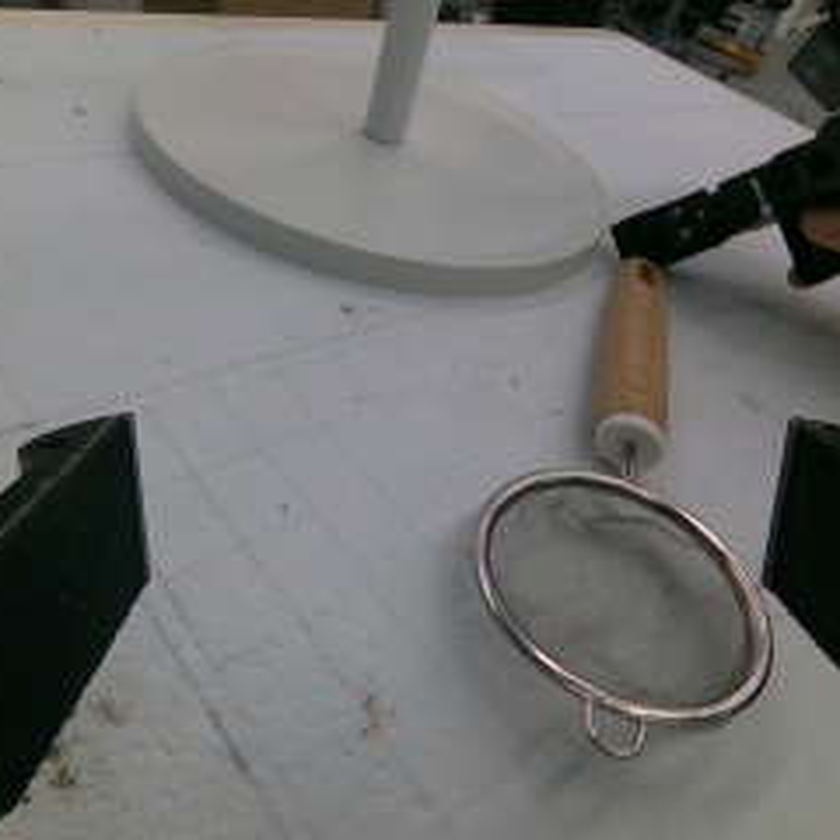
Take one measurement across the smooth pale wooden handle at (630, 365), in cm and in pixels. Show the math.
Real size ≈ 2.4 cm
Edge pixels: (593, 365), (670, 365)
Size in the image = 670 - 593 = 77 px
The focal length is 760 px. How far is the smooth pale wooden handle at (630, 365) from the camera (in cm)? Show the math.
Distance = focal length * real size / size in the image = 760 * 2.4 / 77 = 23.7 cm
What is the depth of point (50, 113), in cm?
30.2
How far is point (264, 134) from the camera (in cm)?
30.9
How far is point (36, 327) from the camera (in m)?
0.21
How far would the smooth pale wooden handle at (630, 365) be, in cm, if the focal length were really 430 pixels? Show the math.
Distance = focal length * real size / size in the image = 430 * 2.4 / 77 = 13.4 cm
